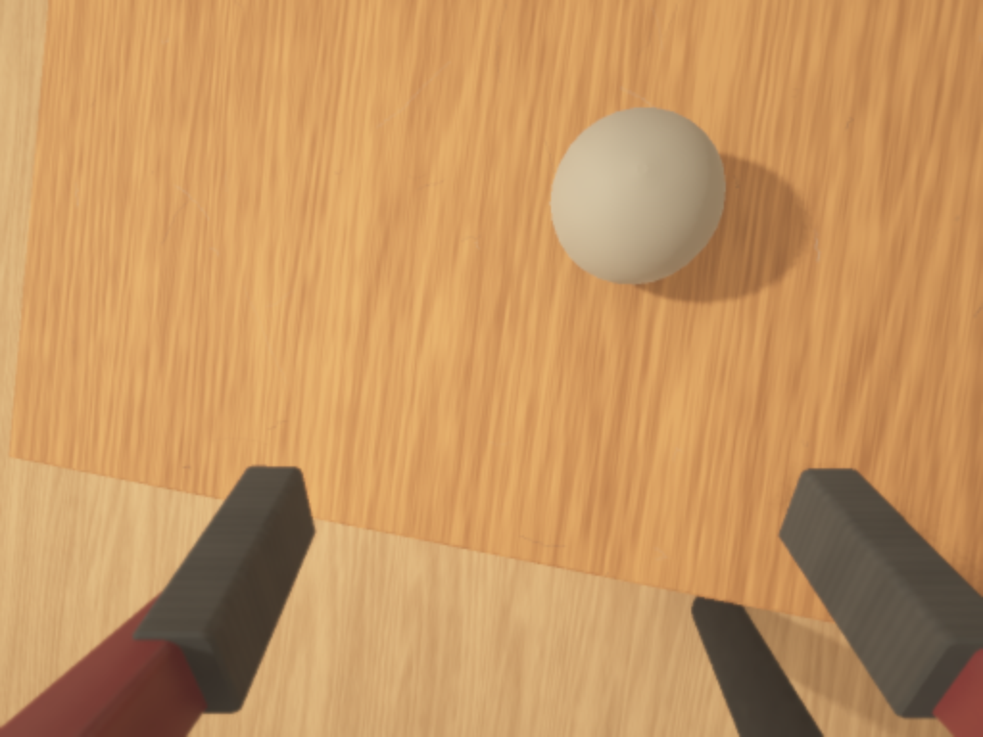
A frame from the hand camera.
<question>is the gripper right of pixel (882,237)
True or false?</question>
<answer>False</answer>
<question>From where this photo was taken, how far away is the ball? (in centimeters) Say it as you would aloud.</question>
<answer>Seventeen centimetres</answer>
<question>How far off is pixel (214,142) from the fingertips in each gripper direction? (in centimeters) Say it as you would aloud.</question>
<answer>Seventeen centimetres to the left, five centimetres up, twenty-three centimetres forward</answer>
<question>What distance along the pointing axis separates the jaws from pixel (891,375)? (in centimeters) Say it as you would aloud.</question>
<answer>Twelve centimetres</answer>
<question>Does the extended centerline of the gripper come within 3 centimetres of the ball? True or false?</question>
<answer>False</answer>
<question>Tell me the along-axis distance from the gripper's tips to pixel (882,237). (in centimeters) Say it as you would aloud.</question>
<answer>Fifteen centimetres</answer>
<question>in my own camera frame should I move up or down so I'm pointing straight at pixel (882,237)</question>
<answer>Up</answer>
